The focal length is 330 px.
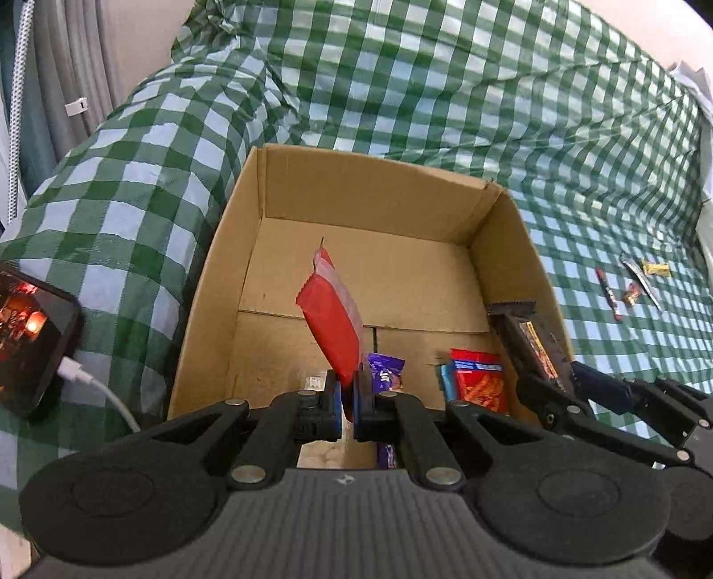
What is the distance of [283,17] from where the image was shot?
384 mm

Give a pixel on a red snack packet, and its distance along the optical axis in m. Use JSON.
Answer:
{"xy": [332, 316], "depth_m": 0.134}

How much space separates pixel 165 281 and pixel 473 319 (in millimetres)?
301

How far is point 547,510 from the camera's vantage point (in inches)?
1.65

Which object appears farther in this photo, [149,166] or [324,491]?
[149,166]

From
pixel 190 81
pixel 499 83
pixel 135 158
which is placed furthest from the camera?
pixel 499 83

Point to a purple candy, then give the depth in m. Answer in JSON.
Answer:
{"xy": [386, 372], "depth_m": 0.289}

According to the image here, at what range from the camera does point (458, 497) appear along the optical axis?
5.1 centimetres

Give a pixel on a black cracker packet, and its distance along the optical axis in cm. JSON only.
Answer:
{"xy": [528, 341], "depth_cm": 17.2}

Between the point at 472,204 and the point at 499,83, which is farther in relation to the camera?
the point at 499,83

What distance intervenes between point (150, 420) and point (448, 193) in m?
0.34

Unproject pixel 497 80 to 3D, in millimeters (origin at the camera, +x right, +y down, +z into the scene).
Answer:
(266, -383, 449)

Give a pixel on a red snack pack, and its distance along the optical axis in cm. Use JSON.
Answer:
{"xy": [479, 379], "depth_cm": 28.8}

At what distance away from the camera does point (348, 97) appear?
485mm

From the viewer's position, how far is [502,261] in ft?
1.08

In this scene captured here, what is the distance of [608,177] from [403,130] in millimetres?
506

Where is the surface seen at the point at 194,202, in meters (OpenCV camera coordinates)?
(-0.129, -0.080, 0.252)

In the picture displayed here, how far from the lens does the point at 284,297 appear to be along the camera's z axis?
32.1 cm

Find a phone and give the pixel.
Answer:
(31, 343)

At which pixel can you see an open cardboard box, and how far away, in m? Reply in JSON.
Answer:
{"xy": [383, 209], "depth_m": 0.366}

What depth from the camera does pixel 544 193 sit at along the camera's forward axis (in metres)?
0.56

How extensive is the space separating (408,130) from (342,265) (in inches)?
12.67

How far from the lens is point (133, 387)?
163 mm
